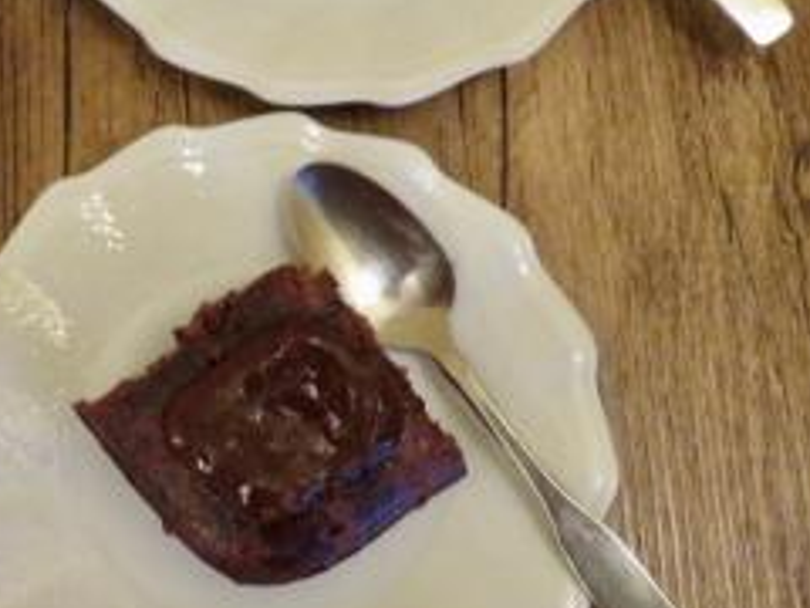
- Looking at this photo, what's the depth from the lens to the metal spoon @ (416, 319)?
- The distance between the lens and the metal spoon @ (416, 319) is 557 mm.
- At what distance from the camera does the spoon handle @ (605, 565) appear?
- Measured from the camera, the spoon handle @ (605, 565) is 530 mm away.
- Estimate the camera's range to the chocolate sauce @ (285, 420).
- Measured from the camera, the chocolate sauce @ (285, 420) is 527 mm away.
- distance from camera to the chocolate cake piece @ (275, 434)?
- The chocolate cake piece @ (275, 434) appears at a camera distance of 526 mm.
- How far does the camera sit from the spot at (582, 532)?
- Looking through the camera, the spot at (582, 532) is about 532 mm away.
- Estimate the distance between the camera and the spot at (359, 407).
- Judging by eye, the spot at (359, 407) is 528 mm from the camera.
